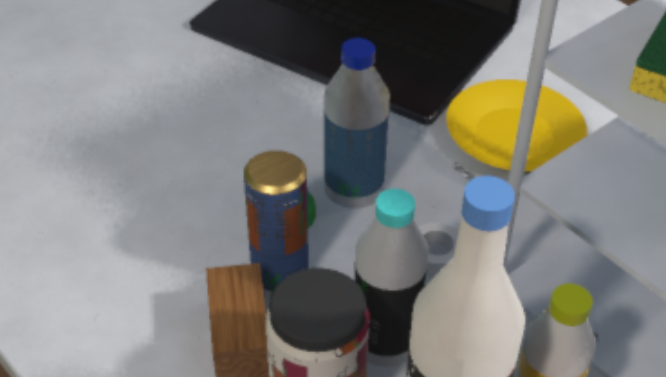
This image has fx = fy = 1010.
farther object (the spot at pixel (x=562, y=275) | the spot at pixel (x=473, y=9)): the spot at pixel (x=473, y=9)
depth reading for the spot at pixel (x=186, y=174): 40.9 in
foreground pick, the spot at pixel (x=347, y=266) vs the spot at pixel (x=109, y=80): the spot at pixel (x=347, y=266)
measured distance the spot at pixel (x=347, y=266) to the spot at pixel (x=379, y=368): 4.8 in
